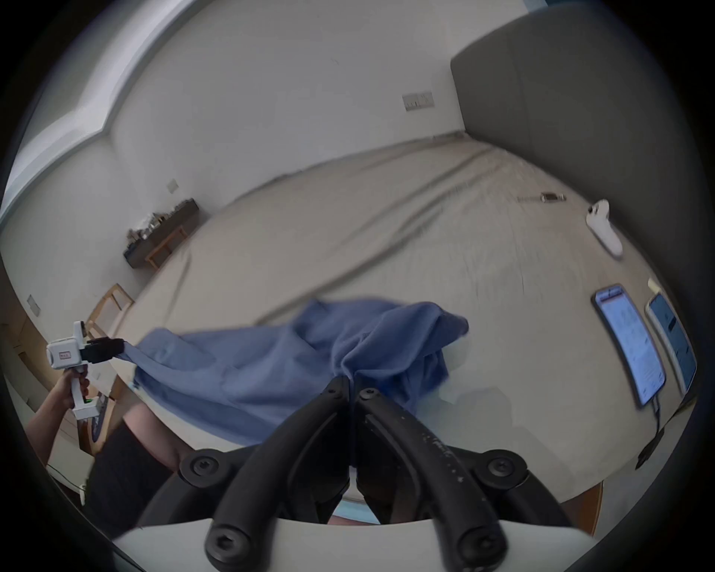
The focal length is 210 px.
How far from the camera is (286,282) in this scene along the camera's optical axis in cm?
37.8

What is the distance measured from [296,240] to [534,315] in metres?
0.49

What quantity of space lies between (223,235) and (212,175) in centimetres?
105.8

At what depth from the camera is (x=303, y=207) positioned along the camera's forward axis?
26.20 inches

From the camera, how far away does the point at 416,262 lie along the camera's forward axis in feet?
1.02

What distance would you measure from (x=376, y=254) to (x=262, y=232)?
458 millimetres

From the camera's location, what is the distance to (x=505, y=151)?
593 millimetres

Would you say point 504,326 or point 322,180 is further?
point 322,180

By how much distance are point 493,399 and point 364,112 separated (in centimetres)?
143.7

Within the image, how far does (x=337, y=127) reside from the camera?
3.554 feet

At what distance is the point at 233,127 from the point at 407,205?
1.51 m

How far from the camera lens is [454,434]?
0.14 meters

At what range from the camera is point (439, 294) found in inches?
10.16

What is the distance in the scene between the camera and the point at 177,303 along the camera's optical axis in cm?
50.2

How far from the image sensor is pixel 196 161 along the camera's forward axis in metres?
1.22

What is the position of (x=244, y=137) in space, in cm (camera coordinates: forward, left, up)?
(111.6, 81.1, 106.5)

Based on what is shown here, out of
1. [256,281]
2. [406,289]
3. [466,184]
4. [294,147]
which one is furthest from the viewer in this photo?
[294,147]

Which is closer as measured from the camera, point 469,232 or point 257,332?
point 257,332

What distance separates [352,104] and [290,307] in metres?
1.30

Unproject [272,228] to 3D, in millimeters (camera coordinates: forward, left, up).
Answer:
(615, 268, 183)

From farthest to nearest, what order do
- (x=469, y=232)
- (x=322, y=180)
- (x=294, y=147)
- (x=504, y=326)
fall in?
(x=294, y=147), (x=322, y=180), (x=469, y=232), (x=504, y=326)

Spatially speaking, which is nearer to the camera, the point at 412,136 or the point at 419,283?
the point at 419,283

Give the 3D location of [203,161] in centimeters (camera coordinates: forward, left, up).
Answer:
(122.7, 126.7, 102.5)
